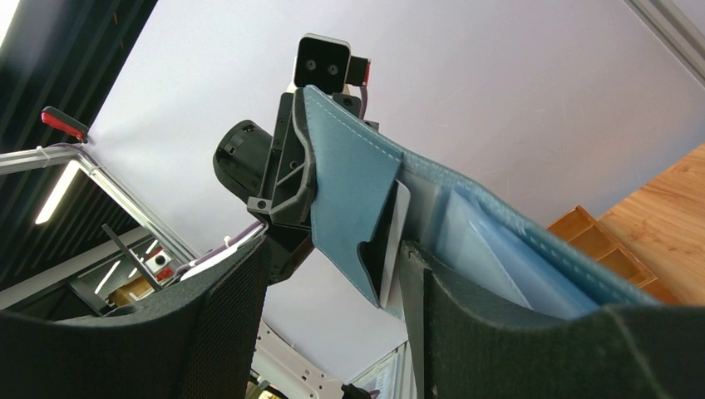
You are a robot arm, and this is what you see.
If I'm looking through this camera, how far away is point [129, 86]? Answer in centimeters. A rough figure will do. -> 82 cm
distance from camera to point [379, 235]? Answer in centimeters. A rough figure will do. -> 15 cm
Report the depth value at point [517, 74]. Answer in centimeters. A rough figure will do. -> 66 cm
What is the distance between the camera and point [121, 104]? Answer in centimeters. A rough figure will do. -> 84 cm
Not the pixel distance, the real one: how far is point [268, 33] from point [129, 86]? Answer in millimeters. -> 366 mm
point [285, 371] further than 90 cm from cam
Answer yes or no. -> No
